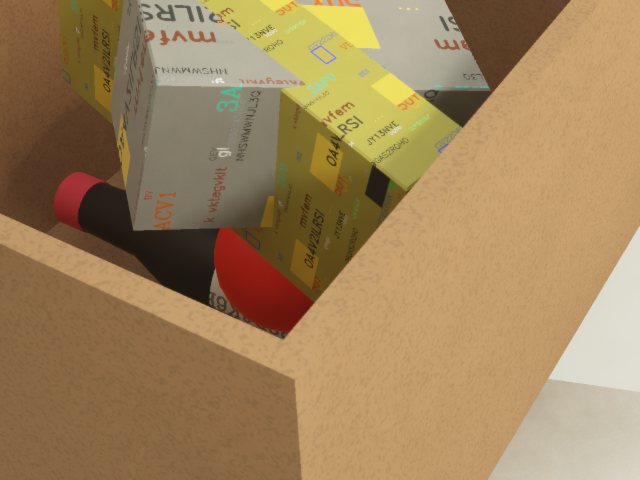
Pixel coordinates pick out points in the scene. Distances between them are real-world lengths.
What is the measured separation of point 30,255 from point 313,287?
0.144 m

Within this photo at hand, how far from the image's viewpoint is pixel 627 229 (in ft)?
1.976

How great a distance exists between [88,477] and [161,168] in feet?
0.357

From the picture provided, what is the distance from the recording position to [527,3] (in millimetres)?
637

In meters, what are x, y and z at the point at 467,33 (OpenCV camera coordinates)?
(0.089, -0.125, 0.673)

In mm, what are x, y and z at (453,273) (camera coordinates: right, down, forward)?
(43, 11, 355)

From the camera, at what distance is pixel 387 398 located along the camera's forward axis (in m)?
0.340

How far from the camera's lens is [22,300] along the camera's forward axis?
12.79 inches

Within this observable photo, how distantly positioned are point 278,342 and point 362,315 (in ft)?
0.091

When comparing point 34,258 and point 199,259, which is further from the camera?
point 199,259

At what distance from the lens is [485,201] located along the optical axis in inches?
14.09

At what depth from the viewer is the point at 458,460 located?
0.448 meters

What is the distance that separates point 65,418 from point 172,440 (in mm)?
50

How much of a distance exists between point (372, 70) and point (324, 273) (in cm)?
8.0

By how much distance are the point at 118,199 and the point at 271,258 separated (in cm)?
17.7

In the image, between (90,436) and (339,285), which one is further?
(90,436)

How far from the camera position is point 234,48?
379 millimetres

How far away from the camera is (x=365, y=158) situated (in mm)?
360

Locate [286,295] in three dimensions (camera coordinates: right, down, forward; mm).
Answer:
(-14, 23, 461)

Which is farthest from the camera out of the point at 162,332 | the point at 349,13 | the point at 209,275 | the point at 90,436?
the point at 209,275

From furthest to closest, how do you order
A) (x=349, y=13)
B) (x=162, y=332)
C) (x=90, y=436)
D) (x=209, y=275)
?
(x=209, y=275) > (x=349, y=13) > (x=90, y=436) > (x=162, y=332)

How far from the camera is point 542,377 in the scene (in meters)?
0.539
